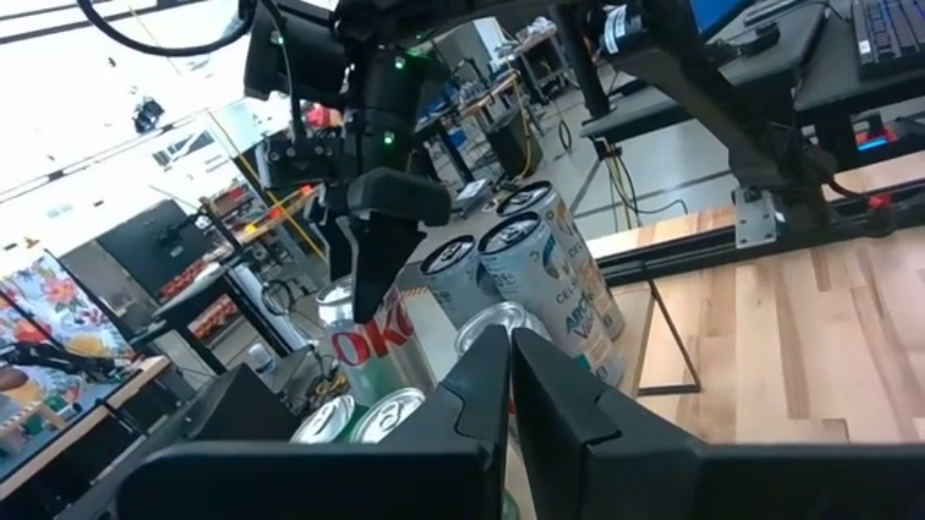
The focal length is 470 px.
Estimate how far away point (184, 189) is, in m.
4.249
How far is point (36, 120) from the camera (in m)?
3.557
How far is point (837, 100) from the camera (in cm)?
76.7
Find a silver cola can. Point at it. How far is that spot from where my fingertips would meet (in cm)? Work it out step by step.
Where the fingertips would meet: pixel (510, 346), depth ≈ 11.0 cm
Silver cola can: pixel (377, 347), depth ≈ 34.3 cm
Forward = object depth - fingertip depth = 34.3 - 11.0 = 23.3 cm
Right of the fingertips ≈ -7.5 cm
Down from the fingertips ≈ 4.2 cm
Straight-line distance = √(forward² + right² + down²) = √(23.3² + (-7.5)² + 4.2²) = 24.8 cm
